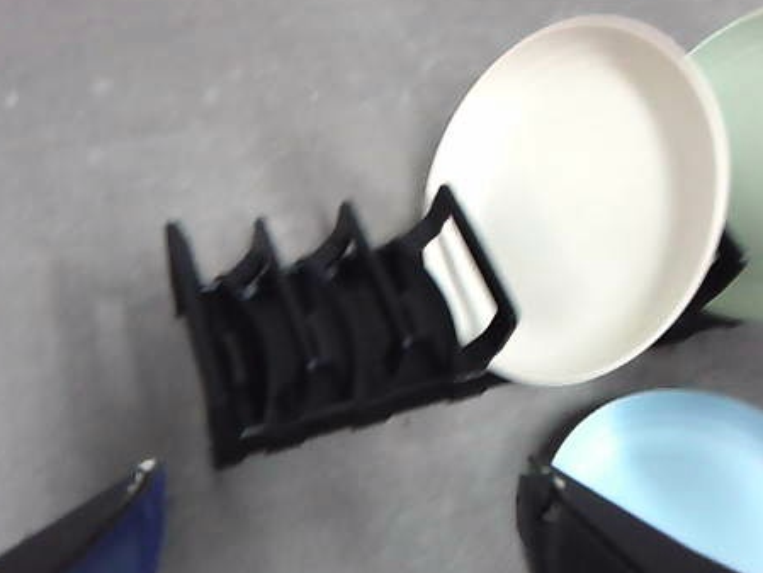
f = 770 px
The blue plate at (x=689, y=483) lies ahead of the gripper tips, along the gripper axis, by 29 centimetres.
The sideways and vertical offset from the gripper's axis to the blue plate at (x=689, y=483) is 21 centimetres right and 18 centimetres down.
